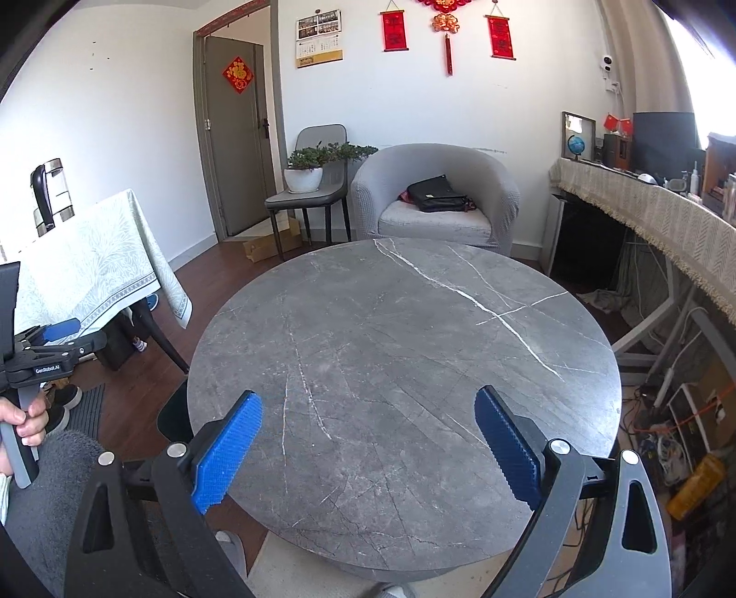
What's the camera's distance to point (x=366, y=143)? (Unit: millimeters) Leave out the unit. 1515
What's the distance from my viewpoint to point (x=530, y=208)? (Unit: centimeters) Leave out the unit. 144.2
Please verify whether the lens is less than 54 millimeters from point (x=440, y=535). No.
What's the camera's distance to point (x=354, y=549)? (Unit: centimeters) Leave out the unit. 12.0
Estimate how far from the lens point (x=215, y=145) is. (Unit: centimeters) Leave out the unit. 188.5
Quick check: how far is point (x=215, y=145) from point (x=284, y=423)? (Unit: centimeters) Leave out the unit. 259.3
